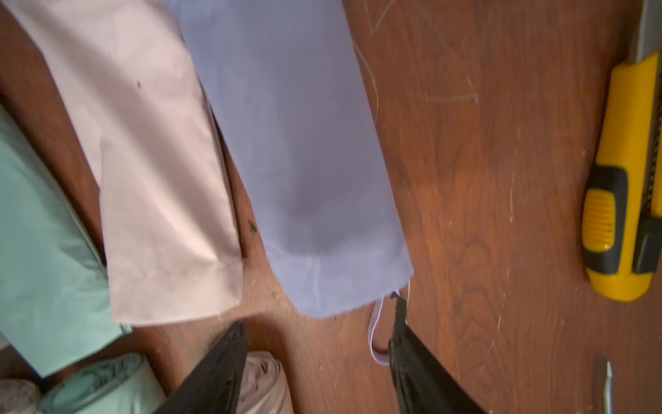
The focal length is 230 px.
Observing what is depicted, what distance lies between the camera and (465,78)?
13.6cm

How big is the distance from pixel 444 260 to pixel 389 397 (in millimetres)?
114

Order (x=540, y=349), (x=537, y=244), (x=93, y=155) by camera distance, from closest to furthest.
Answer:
(x=93, y=155) → (x=537, y=244) → (x=540, y=349)

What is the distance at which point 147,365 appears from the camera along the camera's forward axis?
0.539 feet

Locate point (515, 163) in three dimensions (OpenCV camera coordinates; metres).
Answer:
(0.122, -0.024, 0.146)

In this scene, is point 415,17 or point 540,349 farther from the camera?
point 540,349

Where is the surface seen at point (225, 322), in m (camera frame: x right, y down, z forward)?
(-0.068, 0.077, 0.163)

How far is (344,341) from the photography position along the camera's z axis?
0.561 feet

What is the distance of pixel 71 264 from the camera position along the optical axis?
0.449 ft

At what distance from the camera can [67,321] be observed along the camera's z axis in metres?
0.14

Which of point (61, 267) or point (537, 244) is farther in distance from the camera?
point (537, 244)

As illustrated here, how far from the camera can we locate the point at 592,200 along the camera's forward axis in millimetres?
139

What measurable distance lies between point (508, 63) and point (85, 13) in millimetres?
222

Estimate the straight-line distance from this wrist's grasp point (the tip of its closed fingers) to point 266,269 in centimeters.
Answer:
7.1

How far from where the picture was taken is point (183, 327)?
163mm

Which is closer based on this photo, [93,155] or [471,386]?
[93,155]

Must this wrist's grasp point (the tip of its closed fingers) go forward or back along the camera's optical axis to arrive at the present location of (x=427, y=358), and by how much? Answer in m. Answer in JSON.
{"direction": "back", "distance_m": 0.031}

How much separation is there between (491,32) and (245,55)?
0.14 metres

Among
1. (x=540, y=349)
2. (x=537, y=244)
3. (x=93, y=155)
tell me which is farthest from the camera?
(x=540, y=349)

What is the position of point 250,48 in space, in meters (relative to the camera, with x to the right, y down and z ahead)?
(-0.035, -0.071, 0.114)

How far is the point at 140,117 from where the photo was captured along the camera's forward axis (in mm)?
118

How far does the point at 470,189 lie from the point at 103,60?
21.3 cm

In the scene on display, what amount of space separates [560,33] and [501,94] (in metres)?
0.04

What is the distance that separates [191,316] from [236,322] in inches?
1.49

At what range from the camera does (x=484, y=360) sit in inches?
7.15

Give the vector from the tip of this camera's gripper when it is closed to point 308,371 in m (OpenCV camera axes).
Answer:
(-0.011, 0.067, 0.081)

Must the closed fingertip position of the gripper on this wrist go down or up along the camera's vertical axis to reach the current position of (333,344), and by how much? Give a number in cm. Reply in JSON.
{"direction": "down", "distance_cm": 4.6}
